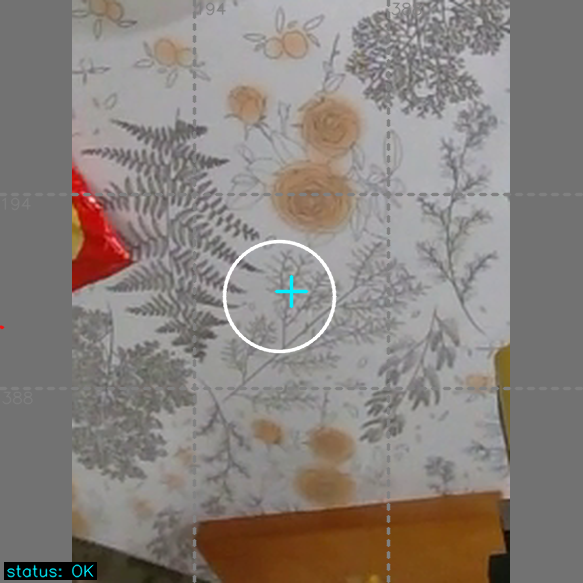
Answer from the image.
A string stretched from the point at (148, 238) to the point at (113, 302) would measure 5.6 cm.
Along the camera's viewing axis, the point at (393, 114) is 36.5 cm out.
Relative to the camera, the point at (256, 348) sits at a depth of 47.5 cm.
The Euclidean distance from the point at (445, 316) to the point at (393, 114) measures 11.8 cm.
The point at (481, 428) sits 47.6 cm from the camera.
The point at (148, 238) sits 44.1 cm from the camera.
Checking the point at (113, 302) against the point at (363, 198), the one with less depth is the point at (363, 198).
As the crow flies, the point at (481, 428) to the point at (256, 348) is 13.4 cm.
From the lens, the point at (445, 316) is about 43.2 cm away.
